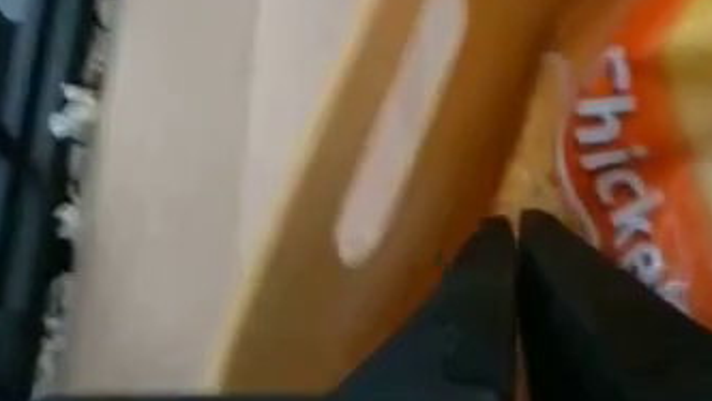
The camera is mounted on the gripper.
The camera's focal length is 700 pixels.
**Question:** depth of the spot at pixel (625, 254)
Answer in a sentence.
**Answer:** It's roughly 96 mm from the lens.

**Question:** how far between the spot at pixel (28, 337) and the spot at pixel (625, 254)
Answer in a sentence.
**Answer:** That's roughly 155 mm.

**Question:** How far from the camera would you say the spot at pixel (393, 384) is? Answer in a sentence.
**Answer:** The camera is 62 mm from the spot at pixel (393, 384).

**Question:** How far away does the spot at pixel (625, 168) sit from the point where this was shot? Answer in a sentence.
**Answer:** The camera is 96 mm from the spot at pixel (625, 168).

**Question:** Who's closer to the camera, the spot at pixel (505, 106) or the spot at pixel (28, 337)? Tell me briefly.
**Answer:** The spot at pixel (505, 106), it seems.

